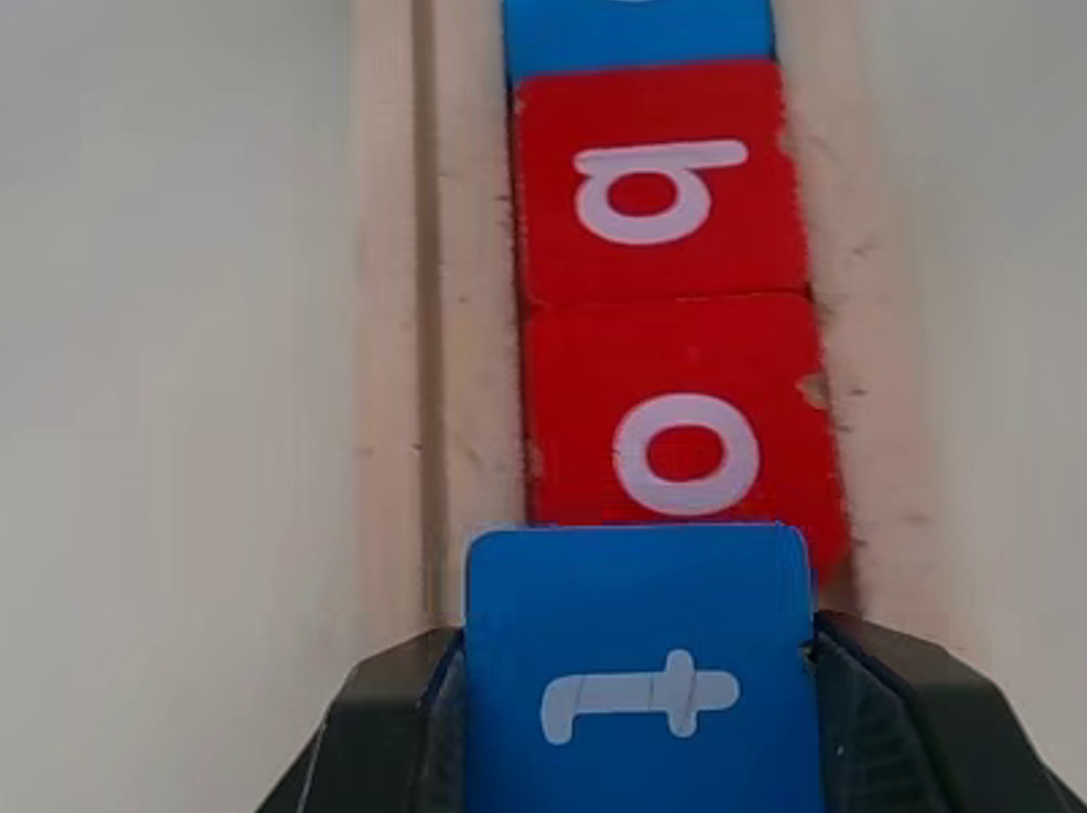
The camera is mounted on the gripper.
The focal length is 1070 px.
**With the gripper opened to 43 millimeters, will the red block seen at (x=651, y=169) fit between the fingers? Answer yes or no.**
yes

